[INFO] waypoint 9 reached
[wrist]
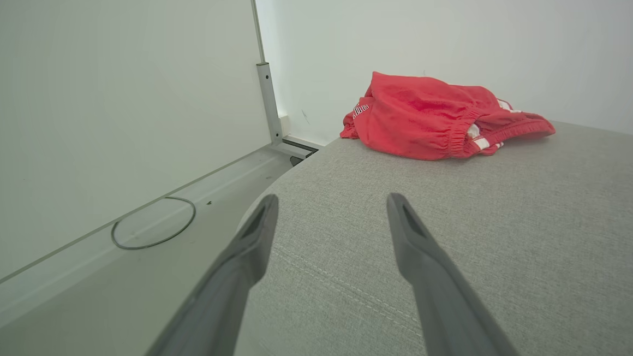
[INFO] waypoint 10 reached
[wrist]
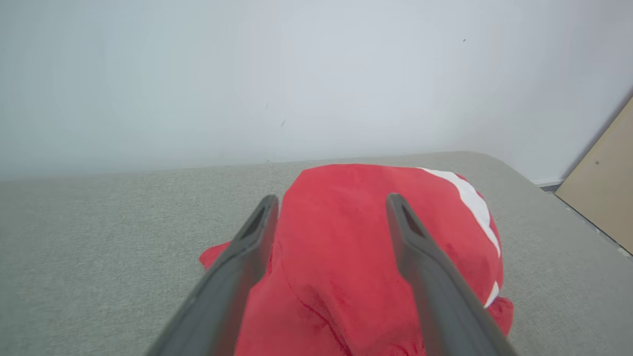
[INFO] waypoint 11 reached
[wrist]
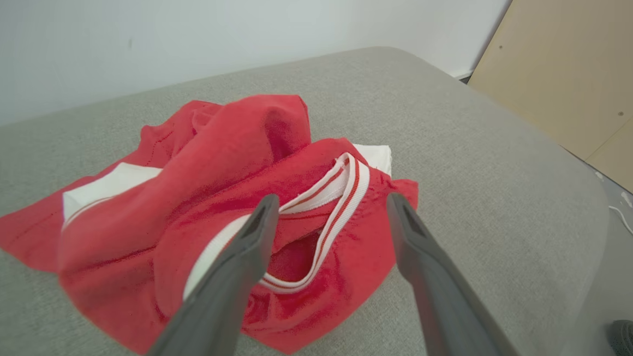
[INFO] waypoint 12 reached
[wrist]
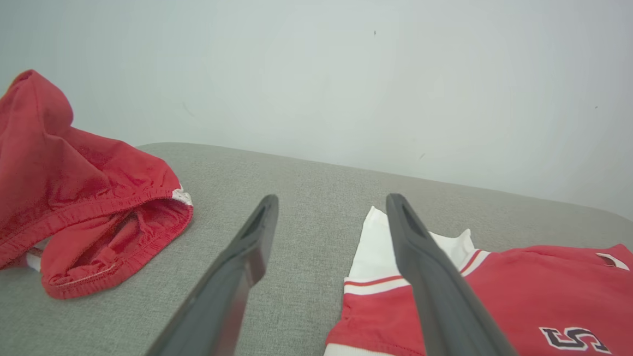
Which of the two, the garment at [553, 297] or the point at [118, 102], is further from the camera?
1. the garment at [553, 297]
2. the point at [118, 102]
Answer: 2. the point at [118, 102]
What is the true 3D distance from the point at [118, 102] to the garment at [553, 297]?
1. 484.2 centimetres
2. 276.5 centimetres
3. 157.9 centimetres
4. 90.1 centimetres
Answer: 4. 90.1 centimetres
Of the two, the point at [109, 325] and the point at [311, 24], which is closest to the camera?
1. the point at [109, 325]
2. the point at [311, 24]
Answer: 1. the point at [109, 325]
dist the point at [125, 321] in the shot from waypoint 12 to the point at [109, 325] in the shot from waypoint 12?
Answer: 1.1 centimetres
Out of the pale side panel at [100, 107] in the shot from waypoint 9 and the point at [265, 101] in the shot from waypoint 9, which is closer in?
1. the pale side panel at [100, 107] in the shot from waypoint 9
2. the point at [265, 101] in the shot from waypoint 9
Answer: 1. the pale side panel at [100, 107] in the shot from waypoint 9
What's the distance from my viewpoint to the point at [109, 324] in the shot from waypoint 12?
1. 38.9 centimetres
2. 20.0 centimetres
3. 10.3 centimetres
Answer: 2. 20.0 centimetres
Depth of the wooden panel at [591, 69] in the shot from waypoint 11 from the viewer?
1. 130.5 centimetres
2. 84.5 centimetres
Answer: 2. 84.5 centimetres
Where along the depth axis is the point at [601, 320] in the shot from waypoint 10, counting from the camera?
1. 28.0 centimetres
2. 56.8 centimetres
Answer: 1. 28.0 centimetres
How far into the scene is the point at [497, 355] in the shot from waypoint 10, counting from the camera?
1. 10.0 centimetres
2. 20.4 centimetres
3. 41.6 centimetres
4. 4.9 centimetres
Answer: 4. 4.9 centimetres
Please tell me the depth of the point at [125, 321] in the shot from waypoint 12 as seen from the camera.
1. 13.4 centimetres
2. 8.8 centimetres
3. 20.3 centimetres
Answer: 3. 20.3 centimetres
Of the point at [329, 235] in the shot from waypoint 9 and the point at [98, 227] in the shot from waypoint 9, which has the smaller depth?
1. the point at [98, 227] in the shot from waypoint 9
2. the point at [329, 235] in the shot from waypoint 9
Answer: 2. the point at [329, 235] in the shot from waypoint 9
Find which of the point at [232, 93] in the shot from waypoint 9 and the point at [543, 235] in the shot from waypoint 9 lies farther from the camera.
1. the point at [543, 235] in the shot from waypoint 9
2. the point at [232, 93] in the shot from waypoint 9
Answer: 2. the point at [232, 93] in the shot from waypoint 9
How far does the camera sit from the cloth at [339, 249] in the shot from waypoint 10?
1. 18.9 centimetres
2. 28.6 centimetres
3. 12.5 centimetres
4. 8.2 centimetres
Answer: 1. 18.9 centimetres
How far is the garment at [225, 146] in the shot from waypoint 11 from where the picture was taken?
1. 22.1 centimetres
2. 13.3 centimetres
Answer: 2. 13.3 centimetres
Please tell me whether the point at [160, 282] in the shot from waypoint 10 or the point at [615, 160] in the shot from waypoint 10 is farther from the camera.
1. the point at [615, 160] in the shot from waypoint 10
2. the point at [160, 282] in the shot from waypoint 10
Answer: 1. the point at [615, 160] in the shot from waypoint 10
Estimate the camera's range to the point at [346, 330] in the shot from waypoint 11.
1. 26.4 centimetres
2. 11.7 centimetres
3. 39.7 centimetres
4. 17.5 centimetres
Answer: 4. 17.5 centimetres
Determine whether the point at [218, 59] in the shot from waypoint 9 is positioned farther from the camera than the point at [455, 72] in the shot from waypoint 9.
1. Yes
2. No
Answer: 1. Yes
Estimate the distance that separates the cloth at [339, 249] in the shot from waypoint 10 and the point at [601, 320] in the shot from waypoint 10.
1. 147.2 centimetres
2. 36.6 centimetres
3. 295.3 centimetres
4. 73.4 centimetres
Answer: 2. 36.6 centimetres
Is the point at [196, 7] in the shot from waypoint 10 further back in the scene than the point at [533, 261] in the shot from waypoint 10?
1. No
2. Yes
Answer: 2. Yes
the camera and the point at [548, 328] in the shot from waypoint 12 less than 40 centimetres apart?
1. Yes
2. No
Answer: 1. Yes
